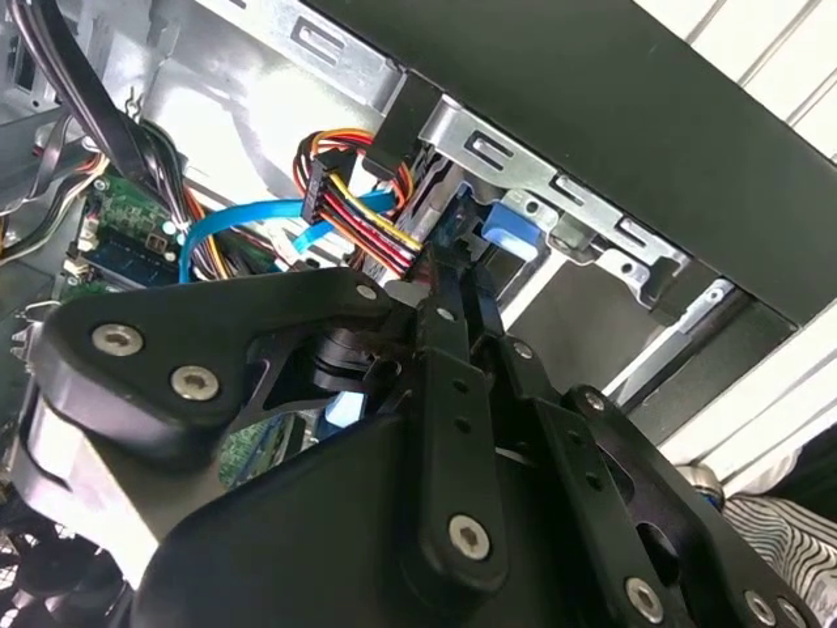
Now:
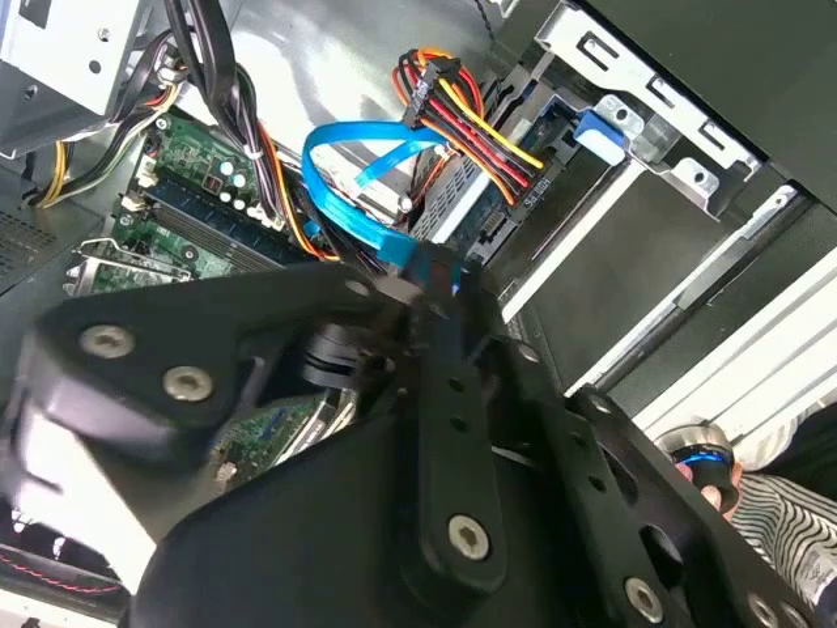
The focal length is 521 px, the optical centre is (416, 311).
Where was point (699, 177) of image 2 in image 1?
[626, 268]
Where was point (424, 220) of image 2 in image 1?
hidden
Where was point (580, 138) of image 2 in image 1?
[487, 234]
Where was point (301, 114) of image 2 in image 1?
[245, 168]
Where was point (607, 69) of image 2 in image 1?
[502, 169]
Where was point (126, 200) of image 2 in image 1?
[68, 264]
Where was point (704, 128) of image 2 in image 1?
[620, 225]
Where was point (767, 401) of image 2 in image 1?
[757, 439]
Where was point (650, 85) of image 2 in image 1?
[554, 183]
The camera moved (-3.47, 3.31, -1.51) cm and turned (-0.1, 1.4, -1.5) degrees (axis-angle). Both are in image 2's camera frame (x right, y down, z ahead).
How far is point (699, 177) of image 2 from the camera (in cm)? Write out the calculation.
Same point in image 1: (626, 268)
Lens distortion: small
With the camera's turn undone = (626, 268) rotated by (0.1, -1.4, 1.5) degrees = (612, 273)
Disparity in y = 273 − 177 = 96 px
Pixels from centre = 273 − 311 = -38 px
Depth = (focal length × move down − pixels from centre × move ahead) ÷ disparity = (521 × 3.31 − (-38) × (-1.51)) ÷ 96 = (1724.51 − 57.38) ÷ 96 = 1667.13 ÷ 96 = 17.4 cm
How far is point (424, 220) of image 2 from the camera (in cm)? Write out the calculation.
Same point in image 1: hidden, so can't triangulate
Depth by eye ≈ 23.5 cm
